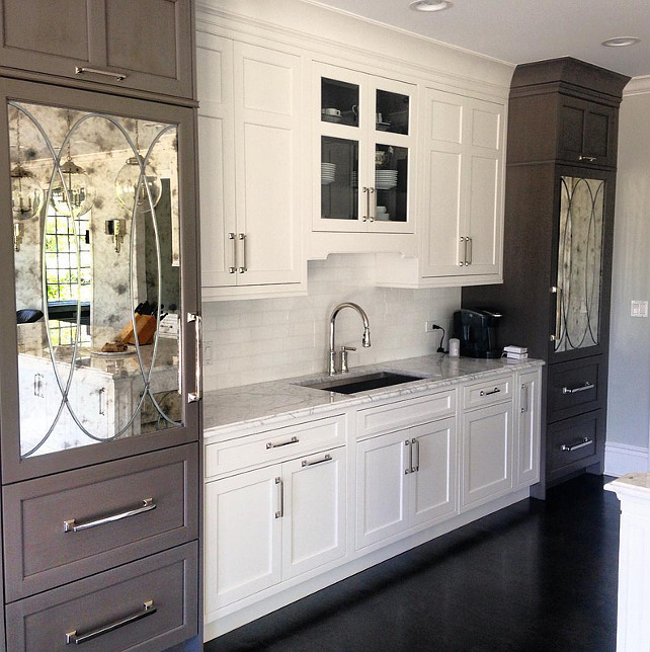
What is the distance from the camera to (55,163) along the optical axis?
232 cm

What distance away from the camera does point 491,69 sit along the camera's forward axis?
14.7ft

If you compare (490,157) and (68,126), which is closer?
(68,126)

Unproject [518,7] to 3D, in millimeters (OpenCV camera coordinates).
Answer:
(881, -1447, 3494)

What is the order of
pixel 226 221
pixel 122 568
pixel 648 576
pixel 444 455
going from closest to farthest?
pixel 648 576
pixel 122 568
pixel 226 221
pixel 444 455

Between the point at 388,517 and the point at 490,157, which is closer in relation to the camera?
the point at 388,517

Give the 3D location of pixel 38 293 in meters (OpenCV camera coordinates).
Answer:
(-0.86, -0.10, 2.32)

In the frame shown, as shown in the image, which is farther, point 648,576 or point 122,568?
point 122,568

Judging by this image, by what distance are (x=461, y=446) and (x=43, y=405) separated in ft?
8.11

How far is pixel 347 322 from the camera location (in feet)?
14.3

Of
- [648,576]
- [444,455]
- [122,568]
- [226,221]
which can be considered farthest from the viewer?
[444,455]

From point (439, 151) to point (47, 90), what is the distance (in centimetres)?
247

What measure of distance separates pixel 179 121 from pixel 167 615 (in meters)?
1.76

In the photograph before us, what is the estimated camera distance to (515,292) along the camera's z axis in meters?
4.81

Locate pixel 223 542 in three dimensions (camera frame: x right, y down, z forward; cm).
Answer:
(-40, 85, 301)

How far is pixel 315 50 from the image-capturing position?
3.52 meters

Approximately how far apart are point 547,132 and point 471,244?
822 millimetres

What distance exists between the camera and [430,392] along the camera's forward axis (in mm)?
3947

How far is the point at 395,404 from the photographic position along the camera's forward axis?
147 inches

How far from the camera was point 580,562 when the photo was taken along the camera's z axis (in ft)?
12.7

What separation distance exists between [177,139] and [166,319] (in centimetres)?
62

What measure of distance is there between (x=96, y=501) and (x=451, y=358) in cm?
272

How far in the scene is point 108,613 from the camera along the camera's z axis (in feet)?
8.54
